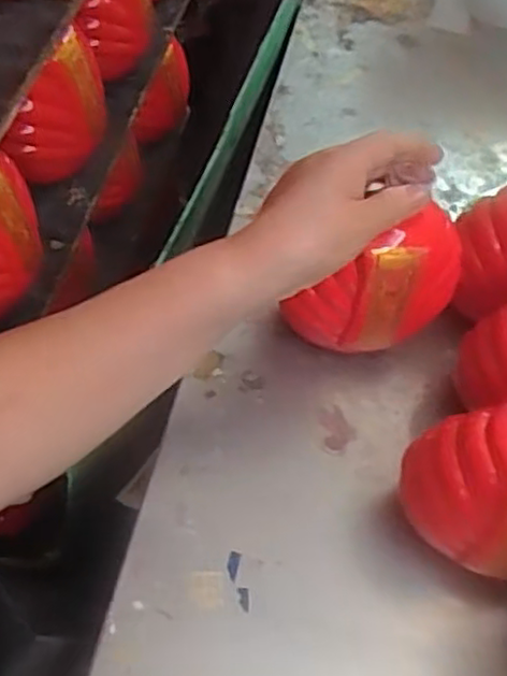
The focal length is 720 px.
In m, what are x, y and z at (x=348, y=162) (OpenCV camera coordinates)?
(0.056, -0.105, 0.439)

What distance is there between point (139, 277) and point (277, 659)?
0.819 feet

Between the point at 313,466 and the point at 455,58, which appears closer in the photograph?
the point at 313,466

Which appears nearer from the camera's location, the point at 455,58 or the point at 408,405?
the point at 408,405

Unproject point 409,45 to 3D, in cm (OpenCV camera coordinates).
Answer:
(18.4, -34.7, 87.5)

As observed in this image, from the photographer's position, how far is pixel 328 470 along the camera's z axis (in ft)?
1.751

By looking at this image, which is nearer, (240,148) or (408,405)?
(408,405)

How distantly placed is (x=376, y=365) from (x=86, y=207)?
0.285 meters

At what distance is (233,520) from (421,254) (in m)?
0.223

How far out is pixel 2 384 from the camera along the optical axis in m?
0.403

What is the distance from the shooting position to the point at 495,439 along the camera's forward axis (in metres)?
0.438

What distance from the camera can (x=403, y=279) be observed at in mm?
514

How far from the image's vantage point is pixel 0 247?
1.627 feet

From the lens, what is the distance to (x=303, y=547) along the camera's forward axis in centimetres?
49.4

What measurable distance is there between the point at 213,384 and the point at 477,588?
0.230 metres

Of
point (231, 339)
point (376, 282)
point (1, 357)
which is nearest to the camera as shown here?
point (1, 357)

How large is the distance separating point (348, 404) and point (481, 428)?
0.142 metres

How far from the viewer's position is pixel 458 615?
19.33 inches

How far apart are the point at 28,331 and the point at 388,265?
247mm

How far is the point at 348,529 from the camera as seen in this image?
0.509 m

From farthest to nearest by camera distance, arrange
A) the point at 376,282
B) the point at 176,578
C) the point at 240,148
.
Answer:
1. the point at 240,148
2. the point at 376,282
3. the point at 176,578

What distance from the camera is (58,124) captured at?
1.900ft

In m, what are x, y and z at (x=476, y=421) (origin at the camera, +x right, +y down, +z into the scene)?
(0.132, 0.050, 0.447)
